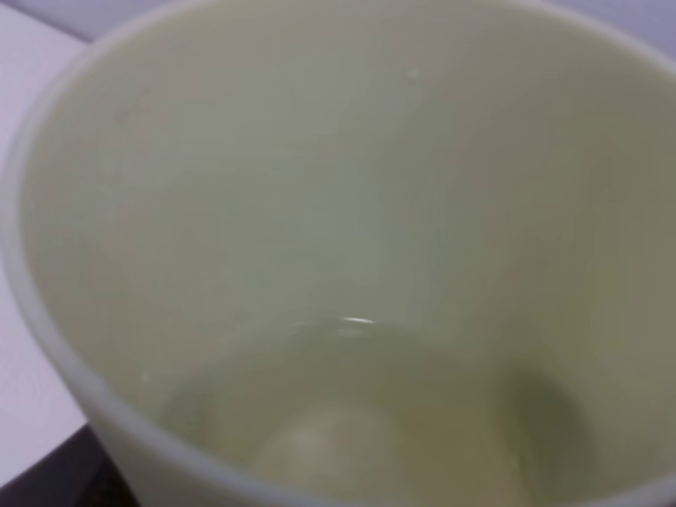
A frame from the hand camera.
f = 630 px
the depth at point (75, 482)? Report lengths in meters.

0.092 meters.

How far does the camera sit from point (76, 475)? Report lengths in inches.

3.7 inches.

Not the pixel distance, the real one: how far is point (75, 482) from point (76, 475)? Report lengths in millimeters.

1 millimeter.

